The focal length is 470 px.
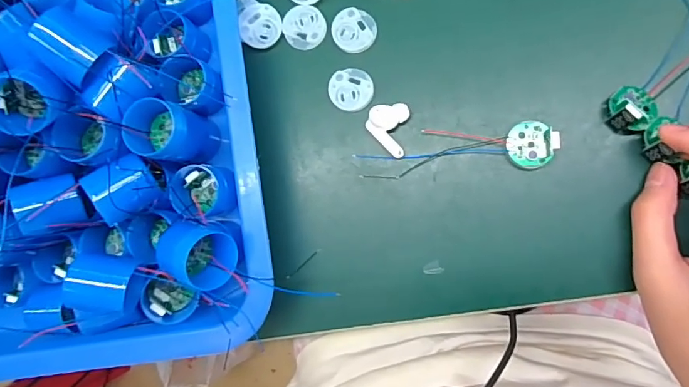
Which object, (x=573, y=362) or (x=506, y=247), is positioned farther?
(x=573, y=362)

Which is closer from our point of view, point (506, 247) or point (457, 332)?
point (506, 247)

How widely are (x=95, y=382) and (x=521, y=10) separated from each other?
1.085 meters

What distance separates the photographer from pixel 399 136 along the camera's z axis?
0.270 meters

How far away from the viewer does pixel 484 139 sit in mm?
260

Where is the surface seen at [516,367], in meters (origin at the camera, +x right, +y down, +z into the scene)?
(0.147, 0.146, 0.403)

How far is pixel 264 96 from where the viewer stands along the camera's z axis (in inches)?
11.54

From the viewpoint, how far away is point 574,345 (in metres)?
0.432

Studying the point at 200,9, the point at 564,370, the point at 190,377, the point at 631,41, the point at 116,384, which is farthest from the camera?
the point at 116,384

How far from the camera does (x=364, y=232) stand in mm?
271

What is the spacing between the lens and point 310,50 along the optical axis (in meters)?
0.284

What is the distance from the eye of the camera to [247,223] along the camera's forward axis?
0.826ft

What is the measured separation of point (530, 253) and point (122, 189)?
8.63 inches

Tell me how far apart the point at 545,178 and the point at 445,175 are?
0.054 metres

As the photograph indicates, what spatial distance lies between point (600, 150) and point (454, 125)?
79mm

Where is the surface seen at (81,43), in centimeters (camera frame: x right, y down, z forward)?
(-13.1, -7.6, 23.7)

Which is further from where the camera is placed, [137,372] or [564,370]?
[137,372]

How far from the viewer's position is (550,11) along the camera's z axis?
254 mm

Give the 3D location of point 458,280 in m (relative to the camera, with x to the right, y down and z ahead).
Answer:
(0.063, 0.048, 0.260)

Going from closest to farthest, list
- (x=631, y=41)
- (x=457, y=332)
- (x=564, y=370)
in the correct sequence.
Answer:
(x=631, y=41) → (x=564, y=370) → (x=457, y=332)

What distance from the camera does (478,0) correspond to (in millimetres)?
263

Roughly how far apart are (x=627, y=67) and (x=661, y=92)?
22 mm

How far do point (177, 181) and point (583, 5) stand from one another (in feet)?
0.812
